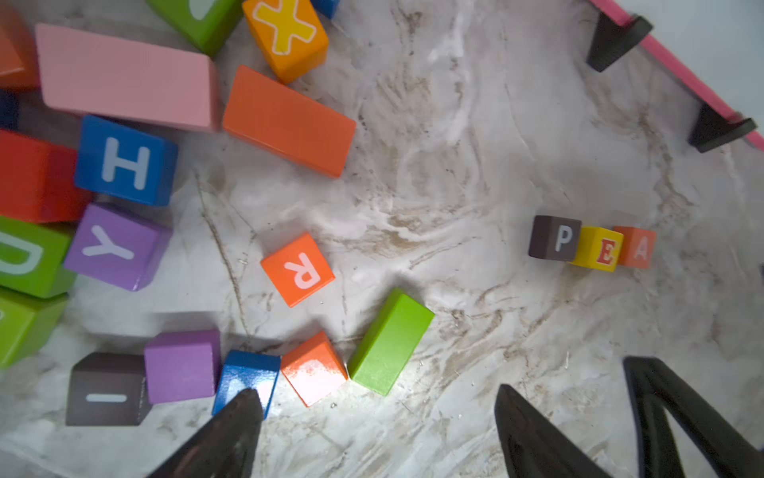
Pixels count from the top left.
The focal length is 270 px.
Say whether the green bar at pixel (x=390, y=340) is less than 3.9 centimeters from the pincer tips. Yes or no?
No
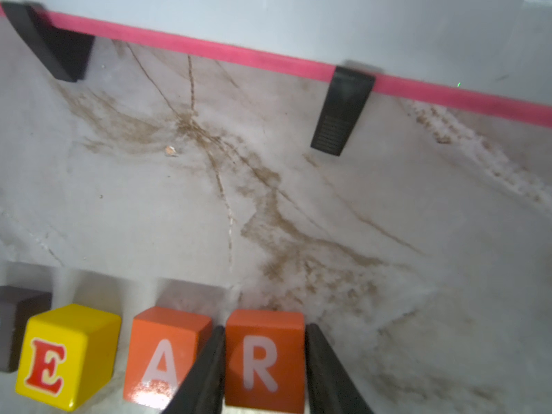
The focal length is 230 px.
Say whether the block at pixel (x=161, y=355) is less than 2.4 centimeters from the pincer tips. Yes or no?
No
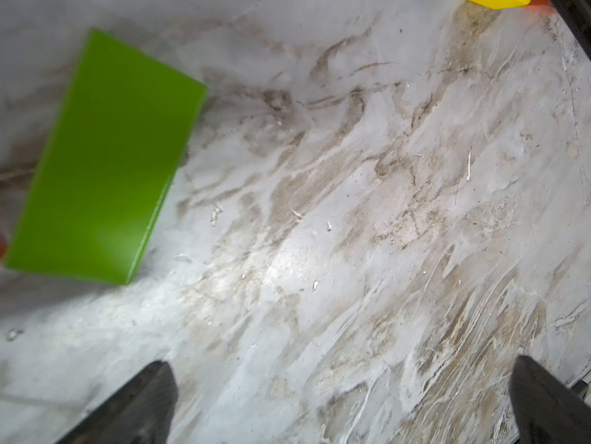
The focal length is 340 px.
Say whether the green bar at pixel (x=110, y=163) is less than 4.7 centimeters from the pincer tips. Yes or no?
No
